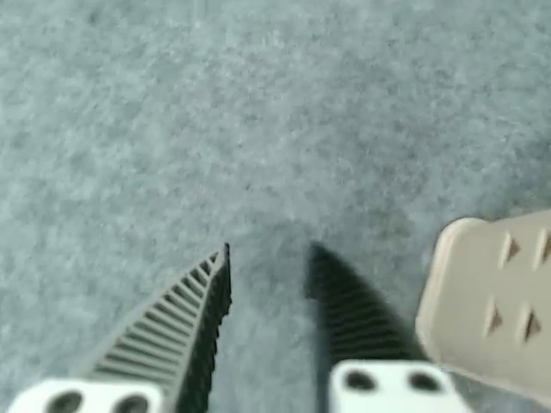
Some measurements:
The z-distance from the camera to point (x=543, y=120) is 21.8 centimeters.
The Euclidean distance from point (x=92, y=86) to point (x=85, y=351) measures 12.3 centimeters.
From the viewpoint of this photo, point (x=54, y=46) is 19.0 centimeters away.
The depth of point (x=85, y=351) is 17.3 centimeters.
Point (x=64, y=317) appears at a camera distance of 17.5 centimeters.
